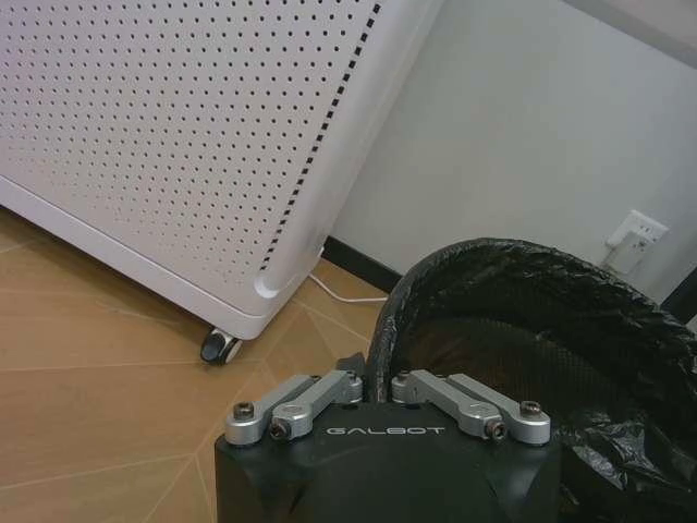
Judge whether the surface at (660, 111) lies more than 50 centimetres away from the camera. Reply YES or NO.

YES

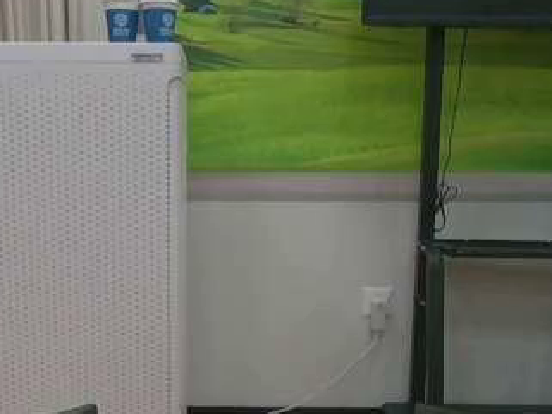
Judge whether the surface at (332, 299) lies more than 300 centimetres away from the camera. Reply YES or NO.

NO

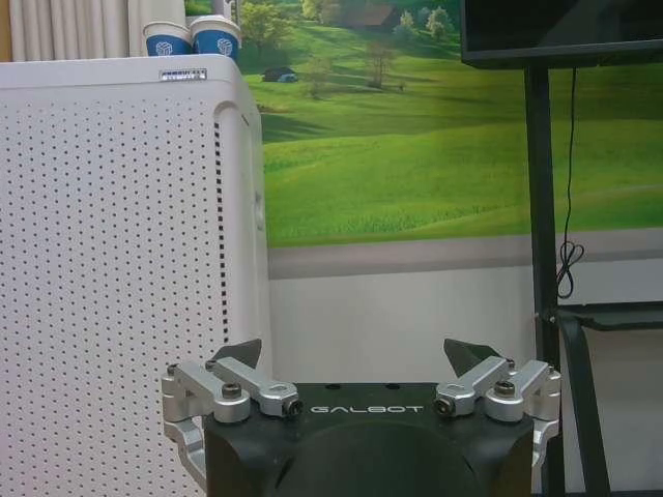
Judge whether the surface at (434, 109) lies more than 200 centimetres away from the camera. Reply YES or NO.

NO

